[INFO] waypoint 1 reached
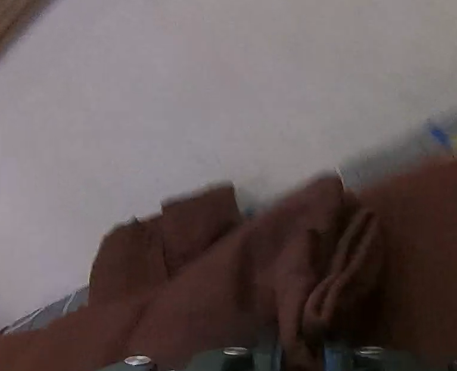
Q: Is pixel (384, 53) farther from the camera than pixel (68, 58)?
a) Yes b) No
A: b)
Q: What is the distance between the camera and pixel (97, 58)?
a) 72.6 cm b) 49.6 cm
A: b)
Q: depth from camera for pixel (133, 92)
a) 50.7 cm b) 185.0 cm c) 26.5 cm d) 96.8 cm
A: a)
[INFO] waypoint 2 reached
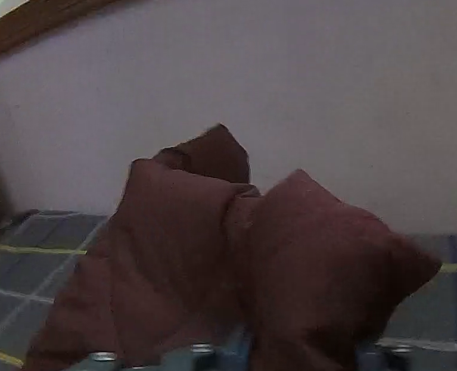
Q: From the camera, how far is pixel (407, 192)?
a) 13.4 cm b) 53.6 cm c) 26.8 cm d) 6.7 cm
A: b)
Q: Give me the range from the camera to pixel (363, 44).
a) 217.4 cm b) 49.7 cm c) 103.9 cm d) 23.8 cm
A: b)
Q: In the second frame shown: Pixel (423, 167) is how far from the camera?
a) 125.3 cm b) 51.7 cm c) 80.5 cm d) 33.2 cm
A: b)
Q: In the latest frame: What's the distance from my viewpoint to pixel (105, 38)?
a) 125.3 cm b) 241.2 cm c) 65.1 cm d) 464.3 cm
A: c)
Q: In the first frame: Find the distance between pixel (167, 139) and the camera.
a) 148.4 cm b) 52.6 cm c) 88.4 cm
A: b)
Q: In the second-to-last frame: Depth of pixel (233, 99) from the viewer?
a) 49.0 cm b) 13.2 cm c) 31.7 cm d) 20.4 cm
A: a)
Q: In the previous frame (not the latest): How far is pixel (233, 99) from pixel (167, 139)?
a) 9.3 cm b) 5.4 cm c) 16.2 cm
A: a)
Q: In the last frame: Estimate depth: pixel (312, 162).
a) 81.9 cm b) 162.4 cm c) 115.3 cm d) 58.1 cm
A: d)
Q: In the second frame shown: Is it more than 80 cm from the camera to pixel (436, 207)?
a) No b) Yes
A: a)
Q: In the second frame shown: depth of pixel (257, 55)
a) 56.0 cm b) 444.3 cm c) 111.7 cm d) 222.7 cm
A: a)
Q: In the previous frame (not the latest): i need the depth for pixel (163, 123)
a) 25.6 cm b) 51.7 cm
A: b)
